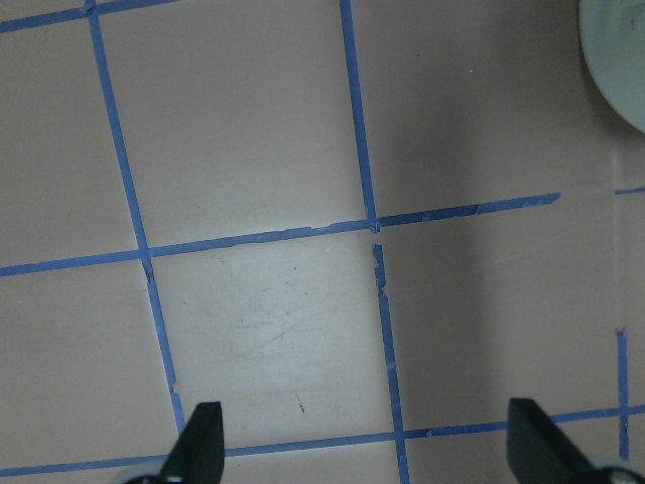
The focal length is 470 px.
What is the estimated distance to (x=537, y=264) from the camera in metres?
0.470

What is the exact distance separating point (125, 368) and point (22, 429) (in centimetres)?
15.0

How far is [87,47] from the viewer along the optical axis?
44.7 cm

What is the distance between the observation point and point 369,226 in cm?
47.0

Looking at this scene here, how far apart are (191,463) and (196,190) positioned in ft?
1.262

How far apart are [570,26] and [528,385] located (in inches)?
14.07

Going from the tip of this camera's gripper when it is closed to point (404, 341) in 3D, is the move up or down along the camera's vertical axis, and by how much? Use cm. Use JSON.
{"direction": "down", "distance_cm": 4.7}

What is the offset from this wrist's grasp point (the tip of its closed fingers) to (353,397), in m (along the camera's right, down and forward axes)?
(0.017, 0.112, 0.346)

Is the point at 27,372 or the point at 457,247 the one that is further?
the point at 27,372

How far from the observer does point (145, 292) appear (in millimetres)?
494

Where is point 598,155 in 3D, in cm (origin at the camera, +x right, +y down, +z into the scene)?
(26.0, -8.2, 44.6)

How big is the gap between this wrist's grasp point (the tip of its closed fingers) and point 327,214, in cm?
32.1

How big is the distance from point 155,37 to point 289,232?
0.225 m

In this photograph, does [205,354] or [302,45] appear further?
[205,354]

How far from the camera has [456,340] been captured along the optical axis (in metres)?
0.489

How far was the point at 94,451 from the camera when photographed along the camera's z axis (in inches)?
21.04

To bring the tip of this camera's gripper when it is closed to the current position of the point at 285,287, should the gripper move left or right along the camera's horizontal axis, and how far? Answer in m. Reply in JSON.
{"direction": "left", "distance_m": 0.055}

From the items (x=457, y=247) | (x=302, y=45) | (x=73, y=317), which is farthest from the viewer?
(x=73, y=317)

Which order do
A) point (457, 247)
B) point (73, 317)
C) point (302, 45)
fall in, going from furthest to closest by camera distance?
point (73, 317), point (457, 247), point (302, 45)

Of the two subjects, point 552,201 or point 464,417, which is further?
point 464,417

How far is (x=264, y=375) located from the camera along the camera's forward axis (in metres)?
0.506

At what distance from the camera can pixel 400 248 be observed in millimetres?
473

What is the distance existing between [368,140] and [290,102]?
0.083m

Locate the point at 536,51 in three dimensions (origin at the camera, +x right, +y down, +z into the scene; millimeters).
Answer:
(194, -175, 431)

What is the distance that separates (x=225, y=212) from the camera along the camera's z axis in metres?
0.473

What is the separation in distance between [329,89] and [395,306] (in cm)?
22.7

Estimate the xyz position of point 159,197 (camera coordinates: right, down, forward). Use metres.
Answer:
(-0.170, -0.045, 0.473)
